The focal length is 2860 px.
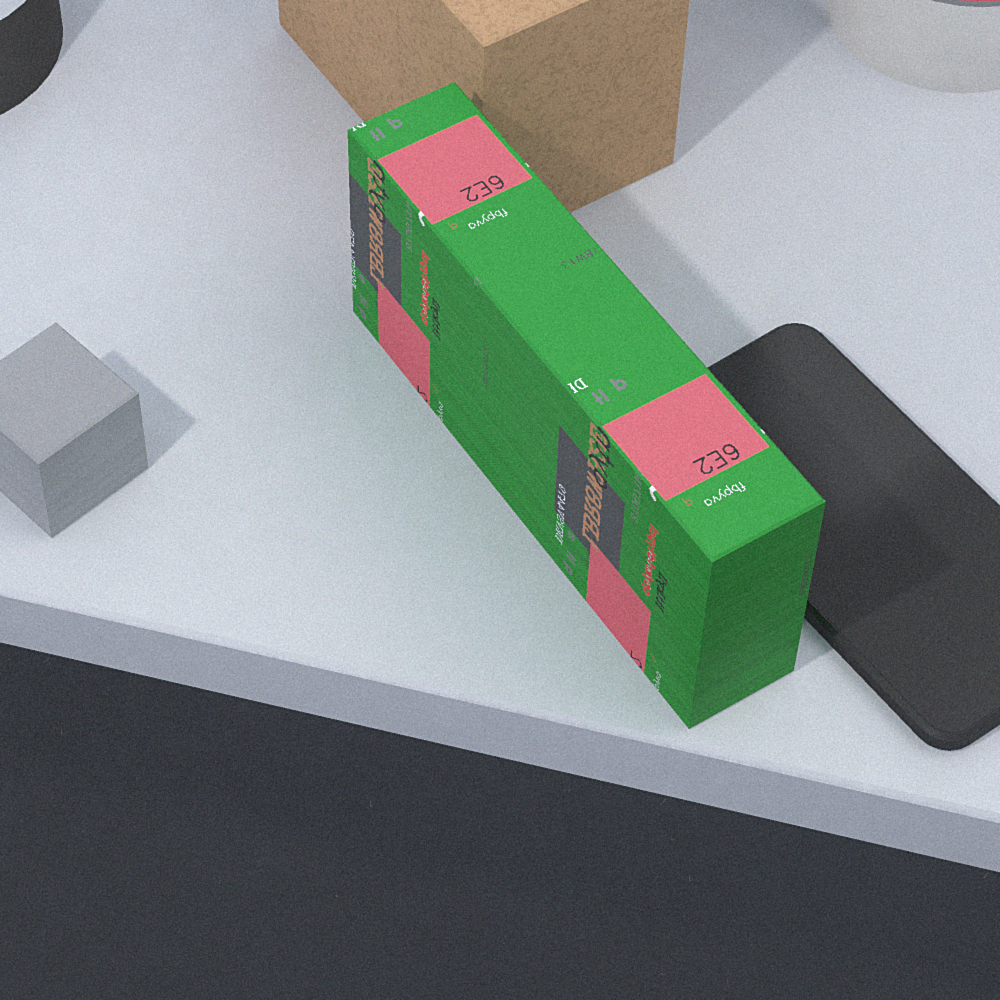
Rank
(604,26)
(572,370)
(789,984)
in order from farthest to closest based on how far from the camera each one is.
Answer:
(789,984) → (604,26) → (572,370)

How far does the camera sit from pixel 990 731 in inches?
32.34

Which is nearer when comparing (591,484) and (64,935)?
(591,484)

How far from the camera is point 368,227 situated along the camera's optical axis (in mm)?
864

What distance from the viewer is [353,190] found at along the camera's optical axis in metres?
0.861

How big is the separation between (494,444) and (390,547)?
0.144 ft

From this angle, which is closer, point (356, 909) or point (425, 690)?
point (425, 690)

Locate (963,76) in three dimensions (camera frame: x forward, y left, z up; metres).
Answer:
(0.968, -0.157, 0.143)

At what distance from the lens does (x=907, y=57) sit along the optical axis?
0.967m

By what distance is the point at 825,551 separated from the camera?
848 mm

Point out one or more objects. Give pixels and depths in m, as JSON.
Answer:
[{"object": "block", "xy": [65, 430], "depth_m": 0.832}, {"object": "box", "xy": [581, 405], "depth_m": 0.783}]

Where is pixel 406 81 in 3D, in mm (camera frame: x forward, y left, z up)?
(912, 30, 133)

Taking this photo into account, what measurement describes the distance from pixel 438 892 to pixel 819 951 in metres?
0.205

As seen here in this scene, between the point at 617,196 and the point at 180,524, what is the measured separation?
0.191 meters

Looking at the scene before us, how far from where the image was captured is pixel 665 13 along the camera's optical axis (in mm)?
889

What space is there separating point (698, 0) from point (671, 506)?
0.969 ft

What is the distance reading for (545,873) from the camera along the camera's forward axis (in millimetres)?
1541

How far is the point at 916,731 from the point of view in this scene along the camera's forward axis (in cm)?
81.7
